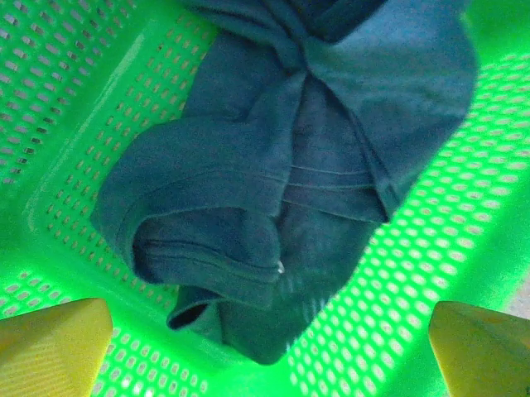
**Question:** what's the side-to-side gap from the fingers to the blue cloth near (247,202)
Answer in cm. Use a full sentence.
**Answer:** Centering the tool tip on the blue cloth near (247,202) calls for a sideways translation of 1.2 cm left.

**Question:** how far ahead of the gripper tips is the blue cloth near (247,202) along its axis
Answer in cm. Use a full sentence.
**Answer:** Measured along the approach axis, the fingertips are short of the blue cloth near (247,202) by 7.5 cm.

